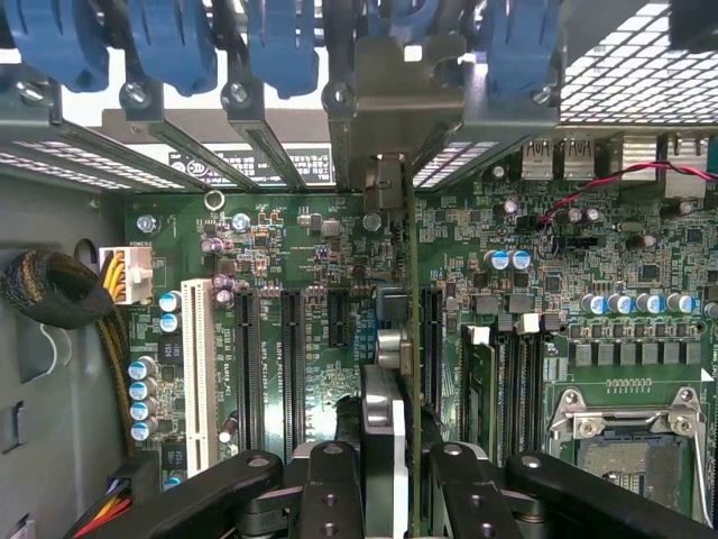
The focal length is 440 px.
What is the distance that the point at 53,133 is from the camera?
0.304 ft

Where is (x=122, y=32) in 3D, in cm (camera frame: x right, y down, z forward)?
(-4.4, -4.5, 8.2)

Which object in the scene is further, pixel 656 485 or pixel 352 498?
pixel 656 485

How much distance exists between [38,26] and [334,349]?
15.4 centimetres

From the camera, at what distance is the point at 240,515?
9.2 cm

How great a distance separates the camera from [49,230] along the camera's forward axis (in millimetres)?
156

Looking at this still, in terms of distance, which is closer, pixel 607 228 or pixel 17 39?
pixel 17 39

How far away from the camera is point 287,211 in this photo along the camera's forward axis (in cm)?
19.7

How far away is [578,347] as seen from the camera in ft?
0.649

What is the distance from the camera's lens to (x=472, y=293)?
0.661 feet

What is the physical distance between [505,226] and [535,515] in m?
0.132

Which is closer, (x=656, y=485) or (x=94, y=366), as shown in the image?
(x=94, y=366)

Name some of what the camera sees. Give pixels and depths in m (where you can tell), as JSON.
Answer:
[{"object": "motherboard", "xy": [279, 280], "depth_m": 0.198}, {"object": "gpu", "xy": [411, 371]}]

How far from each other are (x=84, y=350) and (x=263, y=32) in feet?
0.515

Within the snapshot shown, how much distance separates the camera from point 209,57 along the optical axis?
7.9 cm

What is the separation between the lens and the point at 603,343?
0.654 ft

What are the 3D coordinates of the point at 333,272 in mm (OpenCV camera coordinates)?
(-11, -1, 199)
